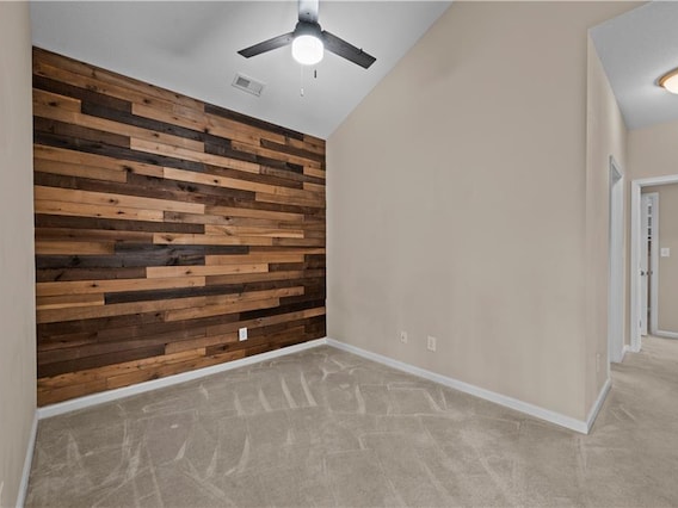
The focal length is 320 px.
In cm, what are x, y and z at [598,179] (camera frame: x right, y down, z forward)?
(191, -55, 245)

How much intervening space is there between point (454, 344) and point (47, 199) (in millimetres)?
3506

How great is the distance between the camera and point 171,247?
9.67ft

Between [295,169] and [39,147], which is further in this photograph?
[295,169]

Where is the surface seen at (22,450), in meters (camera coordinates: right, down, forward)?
(-1.69, 1.04, 1.67)

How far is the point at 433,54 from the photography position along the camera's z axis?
10.1ft

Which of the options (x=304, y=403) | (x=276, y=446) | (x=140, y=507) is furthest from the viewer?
(x=304, y=403)

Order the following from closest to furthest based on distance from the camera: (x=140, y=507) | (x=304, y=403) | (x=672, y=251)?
(x=140, y=507) → (x=304, y=403) → (x=672, y=251)

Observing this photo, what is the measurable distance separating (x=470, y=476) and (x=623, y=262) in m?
3.24

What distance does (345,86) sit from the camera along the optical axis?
350 centimetres

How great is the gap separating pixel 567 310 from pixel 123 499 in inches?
116

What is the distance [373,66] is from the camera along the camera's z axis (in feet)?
10.9

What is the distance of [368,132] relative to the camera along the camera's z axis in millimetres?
3706

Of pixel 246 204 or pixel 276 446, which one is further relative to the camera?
pixel 246 204

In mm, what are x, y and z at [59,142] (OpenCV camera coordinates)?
(-2139, -853, 2404)

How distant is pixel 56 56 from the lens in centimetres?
238

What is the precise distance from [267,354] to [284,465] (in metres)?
1.83

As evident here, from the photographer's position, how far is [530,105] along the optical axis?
249cm

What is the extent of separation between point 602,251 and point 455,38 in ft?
7.11

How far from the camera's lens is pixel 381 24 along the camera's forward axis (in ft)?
9.62

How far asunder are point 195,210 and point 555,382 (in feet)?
10.9

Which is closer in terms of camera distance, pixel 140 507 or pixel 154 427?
pixel 140 507

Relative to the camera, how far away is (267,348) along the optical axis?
369 cm
